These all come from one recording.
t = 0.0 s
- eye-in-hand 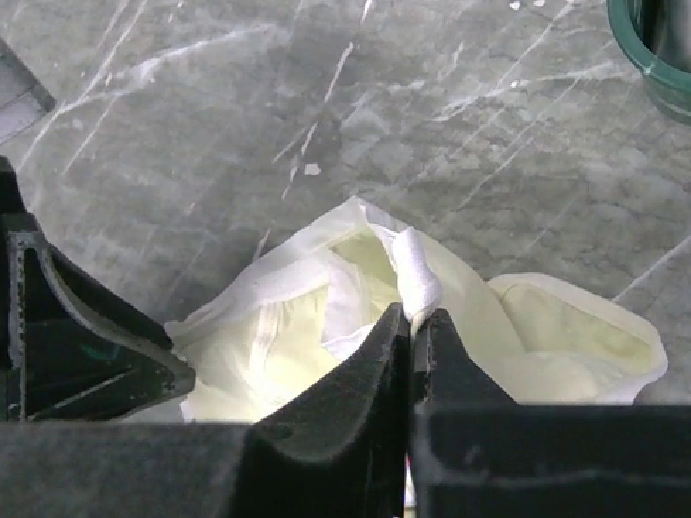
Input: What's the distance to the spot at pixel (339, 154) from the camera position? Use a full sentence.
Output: The camera depth at the spot at pixel (339, 154) is 29.8 cm.
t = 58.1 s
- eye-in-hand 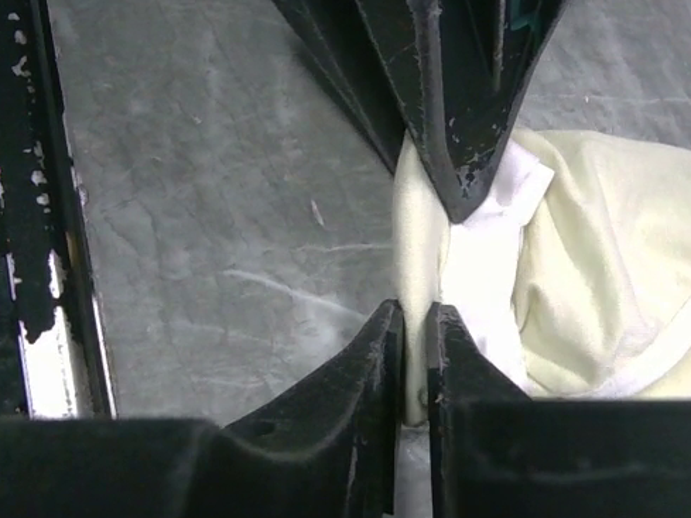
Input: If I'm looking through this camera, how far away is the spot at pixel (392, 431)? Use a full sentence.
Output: Along the camera's viewing axis, the spot at pixel (392, 431) is 13.3 cm out.
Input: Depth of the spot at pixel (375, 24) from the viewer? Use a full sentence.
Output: From where the picture was taken, the spot at pixel (375, 24) is about 11.7 cm away.
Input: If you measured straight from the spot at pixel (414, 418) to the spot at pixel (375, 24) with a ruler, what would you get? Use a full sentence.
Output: The vector from the spot at pixel (414, 418) to the spot at pixel (375, 24) has a length of 9.0 cm.
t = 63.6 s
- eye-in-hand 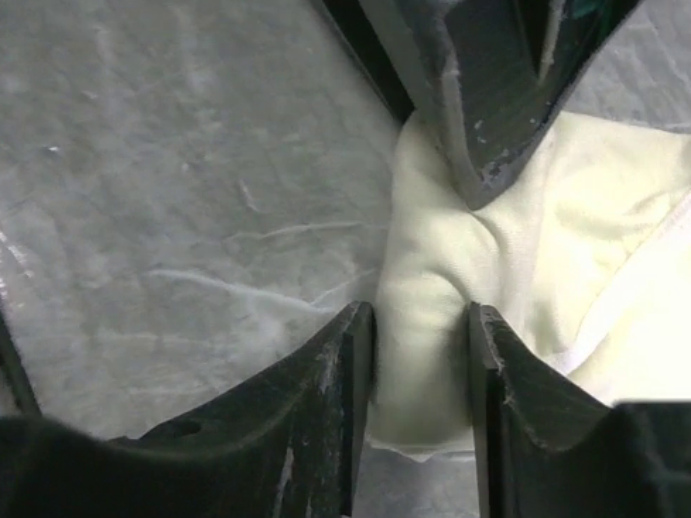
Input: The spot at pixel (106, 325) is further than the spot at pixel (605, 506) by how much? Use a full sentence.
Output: The depth gap between the spot at pixel (605, 506) and the farther spot at pixel (106, 325) is 10.5 cm.
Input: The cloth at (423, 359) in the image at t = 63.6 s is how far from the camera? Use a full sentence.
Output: The distance from the camera to the cloth at (423, 359) in the image at t = 63.6 s is 14.5 cm.
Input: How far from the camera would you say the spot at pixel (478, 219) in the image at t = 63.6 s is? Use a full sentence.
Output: The spot at pixel (478, 219) in the image at t = 63.6 s has a depth from the camera of 14.7 cm.
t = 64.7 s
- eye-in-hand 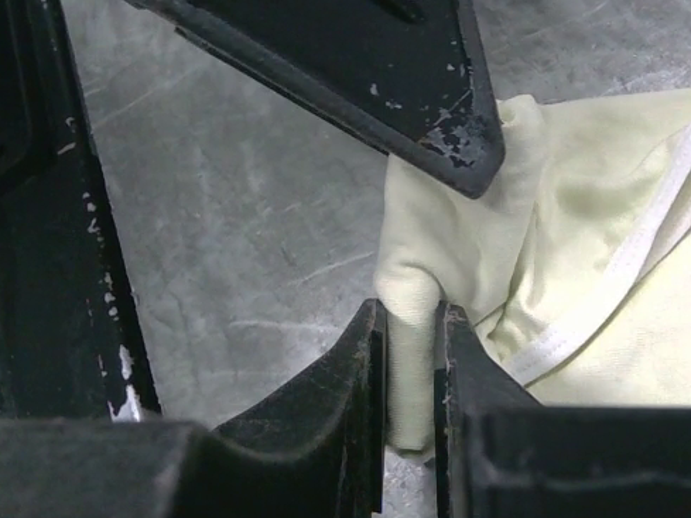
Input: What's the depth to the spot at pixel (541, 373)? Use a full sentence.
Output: The z-distance from the camera to the spot at pixel (541, 373) is 14.4 cm.
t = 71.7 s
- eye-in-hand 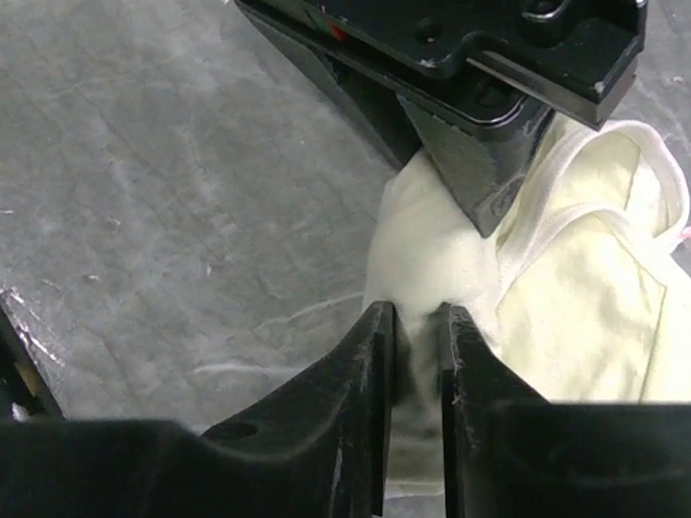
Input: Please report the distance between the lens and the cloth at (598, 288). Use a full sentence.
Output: The range from the camera to the cloth at (598, 288) is 17.2 cm.
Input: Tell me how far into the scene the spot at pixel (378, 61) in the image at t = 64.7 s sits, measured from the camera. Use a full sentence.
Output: From where the picture was taken, the spot at pixel (378, 61) in the image at t = 64.7 s is about 11.5 cm away.
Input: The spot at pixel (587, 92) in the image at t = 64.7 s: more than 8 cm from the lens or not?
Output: yes
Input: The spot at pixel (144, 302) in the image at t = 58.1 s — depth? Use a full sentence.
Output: The estimated depth of the spot at pixel (144, 302) in the image at t = 58.1 s from the camera is 15.8 cm.
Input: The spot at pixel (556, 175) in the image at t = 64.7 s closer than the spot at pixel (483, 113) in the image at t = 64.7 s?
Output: no
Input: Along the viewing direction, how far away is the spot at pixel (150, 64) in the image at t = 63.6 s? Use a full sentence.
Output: The range from the camera to the spot at pixel (150, 64) in the image at t = 63.6 s is 14.9 cm.
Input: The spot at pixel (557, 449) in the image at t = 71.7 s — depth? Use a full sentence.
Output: The camera sees the spot at pixel (557, 449) in the image at t = 71.7 s at a depth of 3.2 cm.
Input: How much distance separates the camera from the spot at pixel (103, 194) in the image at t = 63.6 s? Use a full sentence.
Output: The camera is separated from the spot at pixel (103, 194) in the image at t = 63.6 s by 14.7 cm.
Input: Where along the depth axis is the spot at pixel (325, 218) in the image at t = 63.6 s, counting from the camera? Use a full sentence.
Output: From the lens, the spot at pixel (325, 218) in the image at t = 63.6 s is about 15.7 cm away.
